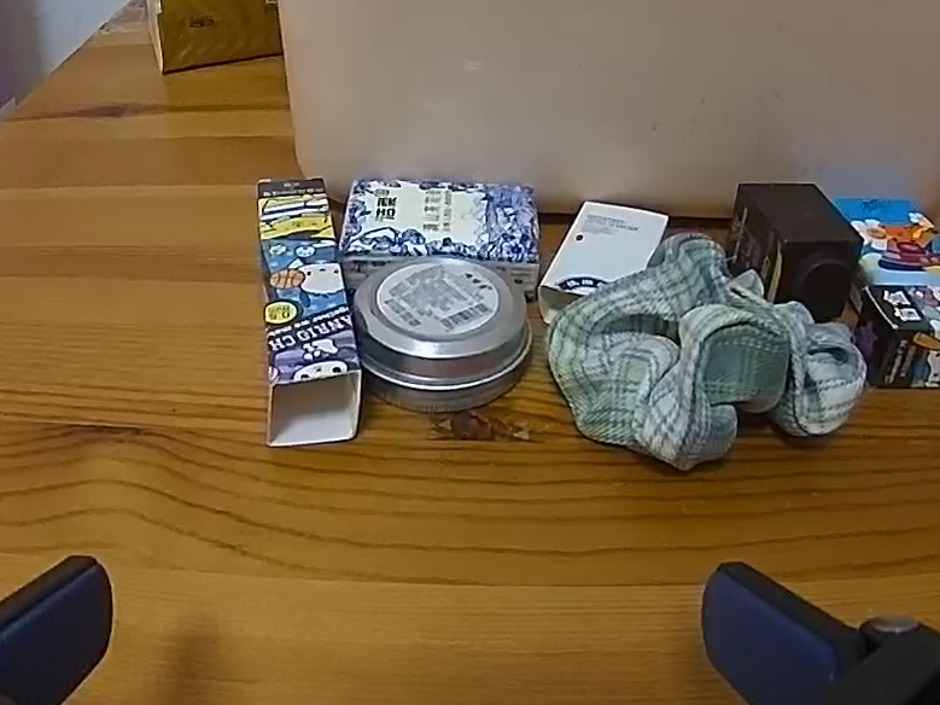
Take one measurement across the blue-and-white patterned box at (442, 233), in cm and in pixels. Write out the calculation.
True span ≈ 6.3 cm
Edges: (343, 225), (539, 242)
Span in pixels = sqrt((539 - 343)^2 + (242 - 225)^2) = 197 px
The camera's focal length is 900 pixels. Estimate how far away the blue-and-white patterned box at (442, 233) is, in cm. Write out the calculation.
Distance = focal length * true span / span in pixels = 900 * 6.3 / 197 = 28.8 cm
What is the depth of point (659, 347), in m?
0.228
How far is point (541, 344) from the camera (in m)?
0.272
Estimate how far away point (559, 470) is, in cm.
23.1
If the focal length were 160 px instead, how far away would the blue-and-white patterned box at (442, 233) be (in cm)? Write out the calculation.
Distance = focal length * true span / span in pixels = 160 * 6.3 / 197 = 5.1 cm
